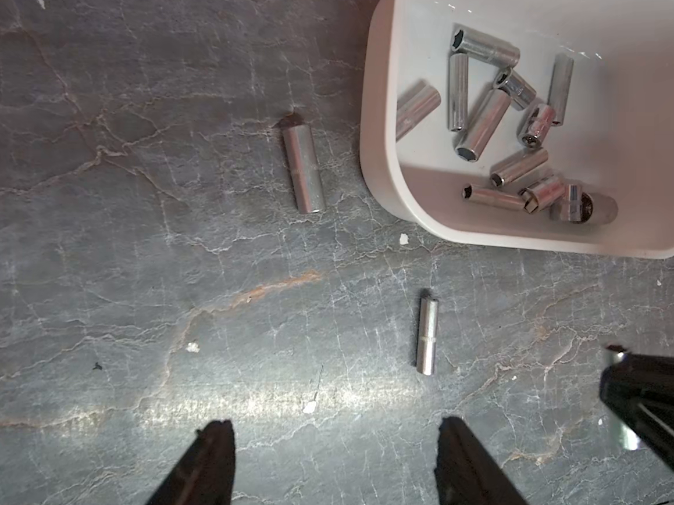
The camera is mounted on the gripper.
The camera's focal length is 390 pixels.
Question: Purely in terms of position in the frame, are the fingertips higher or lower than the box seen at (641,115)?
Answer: Lower

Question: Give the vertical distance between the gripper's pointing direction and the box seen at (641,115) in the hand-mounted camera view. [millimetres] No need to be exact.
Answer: 17mm up

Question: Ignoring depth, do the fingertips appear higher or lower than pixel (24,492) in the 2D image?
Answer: Higher

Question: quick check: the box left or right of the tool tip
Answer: Right

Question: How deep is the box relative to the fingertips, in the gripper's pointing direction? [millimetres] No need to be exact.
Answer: 242mm

